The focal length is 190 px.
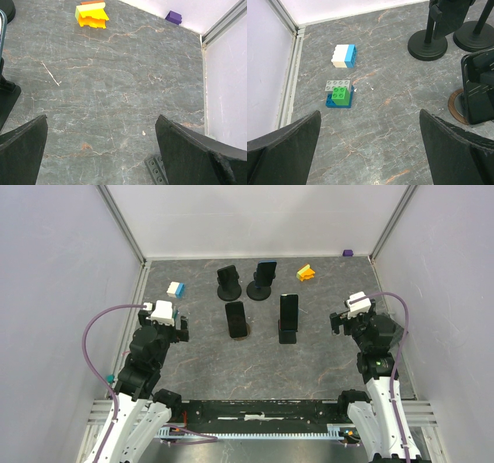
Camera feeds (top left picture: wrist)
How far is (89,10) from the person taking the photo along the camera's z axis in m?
0.46

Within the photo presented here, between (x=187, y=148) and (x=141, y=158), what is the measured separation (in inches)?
11.43

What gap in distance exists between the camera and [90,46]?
44.6 cm

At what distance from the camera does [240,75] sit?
18.37 inches

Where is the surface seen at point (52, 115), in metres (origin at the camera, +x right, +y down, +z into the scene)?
(-0.136, 0.043, 0.343)

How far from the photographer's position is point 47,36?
417 millimetres

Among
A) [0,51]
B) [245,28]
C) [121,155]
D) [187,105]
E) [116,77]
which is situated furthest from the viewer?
[245,28]

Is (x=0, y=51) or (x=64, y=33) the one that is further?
(x=64, y=33)

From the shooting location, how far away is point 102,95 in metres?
0.40

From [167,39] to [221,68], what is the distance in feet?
0.53

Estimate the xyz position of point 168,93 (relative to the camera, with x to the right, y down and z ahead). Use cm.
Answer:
(10.8, 0.2, 46.7)

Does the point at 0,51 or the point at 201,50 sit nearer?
the point at 0,51

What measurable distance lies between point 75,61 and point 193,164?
1.205 ft

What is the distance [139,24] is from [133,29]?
30mm

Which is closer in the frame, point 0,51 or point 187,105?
point 0,51

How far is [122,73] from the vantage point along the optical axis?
0.45 meters

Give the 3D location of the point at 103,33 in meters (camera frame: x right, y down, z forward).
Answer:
(-0.052, -0.150, 0.480)

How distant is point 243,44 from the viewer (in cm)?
49.1

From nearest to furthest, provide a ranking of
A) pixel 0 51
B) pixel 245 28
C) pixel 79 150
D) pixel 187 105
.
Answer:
pixel 0 51
pixel 79 150
pixel 187 105
pixel 245 28

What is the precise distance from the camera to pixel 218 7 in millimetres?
569

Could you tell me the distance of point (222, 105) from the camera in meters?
0.49

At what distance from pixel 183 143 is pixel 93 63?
355 millimetres

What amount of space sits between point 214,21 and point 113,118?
1.501 feet
